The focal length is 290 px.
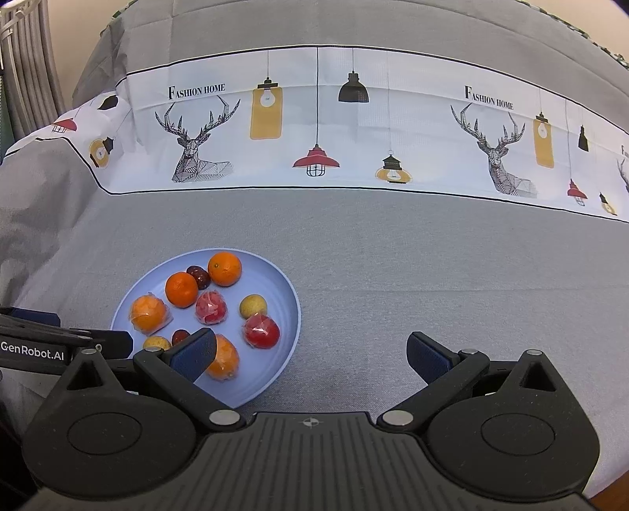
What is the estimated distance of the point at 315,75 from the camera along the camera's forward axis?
1.595ft

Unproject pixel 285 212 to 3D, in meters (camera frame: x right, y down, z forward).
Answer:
(-0.039, -0.073, 0.422)

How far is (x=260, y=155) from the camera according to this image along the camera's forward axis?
0.518 m

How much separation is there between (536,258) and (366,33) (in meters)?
0.508

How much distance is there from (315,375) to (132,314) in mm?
190

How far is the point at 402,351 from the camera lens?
262mm

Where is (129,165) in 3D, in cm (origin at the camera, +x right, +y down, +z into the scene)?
(-40.0, -21.2, 52.7)

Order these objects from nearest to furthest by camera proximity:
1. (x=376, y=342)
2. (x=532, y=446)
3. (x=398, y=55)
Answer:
(x=532, y=446)
(x=376, y=342)
(x=398, y=55)

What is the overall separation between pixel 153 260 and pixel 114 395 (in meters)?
0.346

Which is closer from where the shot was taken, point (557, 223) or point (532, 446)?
point (532, 446)

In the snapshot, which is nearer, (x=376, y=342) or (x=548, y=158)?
(x=376, y=342)

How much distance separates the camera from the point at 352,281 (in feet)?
1.078

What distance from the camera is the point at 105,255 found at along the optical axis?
362mm

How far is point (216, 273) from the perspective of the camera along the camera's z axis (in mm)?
306

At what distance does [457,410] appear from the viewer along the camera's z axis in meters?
0.056

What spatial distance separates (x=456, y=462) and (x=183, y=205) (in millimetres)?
487

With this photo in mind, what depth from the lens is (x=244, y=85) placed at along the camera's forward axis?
0.505m

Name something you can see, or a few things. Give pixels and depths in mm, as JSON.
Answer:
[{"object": "grey cloth", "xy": [433, 275], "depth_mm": 331}]
